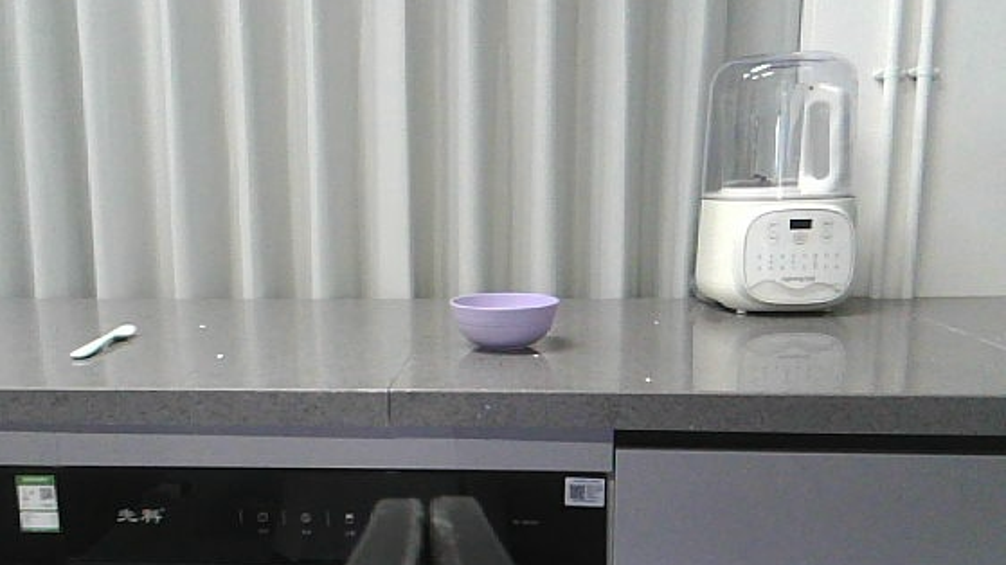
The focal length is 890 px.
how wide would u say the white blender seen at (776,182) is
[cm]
22.3 centimetres
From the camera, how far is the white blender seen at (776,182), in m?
1.290 metres
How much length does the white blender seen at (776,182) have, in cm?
35.8 centimetres
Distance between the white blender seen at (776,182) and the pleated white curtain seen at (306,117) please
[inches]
29.4 inches
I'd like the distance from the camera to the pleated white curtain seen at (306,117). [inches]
58.6 inches
